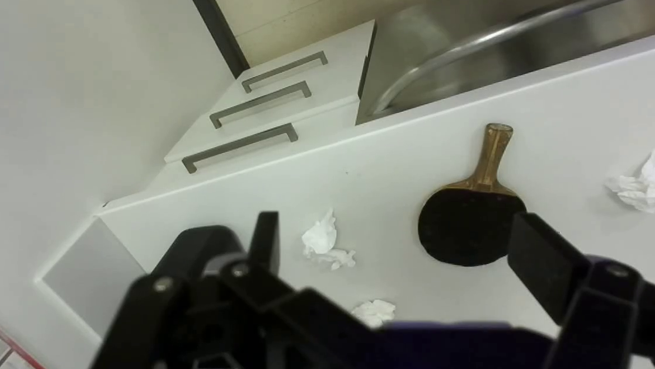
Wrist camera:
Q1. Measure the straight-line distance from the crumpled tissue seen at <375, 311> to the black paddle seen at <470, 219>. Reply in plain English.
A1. Just about 10.1 inches.

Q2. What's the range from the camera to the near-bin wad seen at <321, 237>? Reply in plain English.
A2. The camera is 27.5 inches from the near-bin wad seen at <321, 237>.

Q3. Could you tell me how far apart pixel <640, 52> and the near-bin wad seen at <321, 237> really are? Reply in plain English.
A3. It's about 18.8 inches.

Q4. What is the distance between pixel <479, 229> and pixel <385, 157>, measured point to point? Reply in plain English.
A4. My estimate is 7.4 inches.

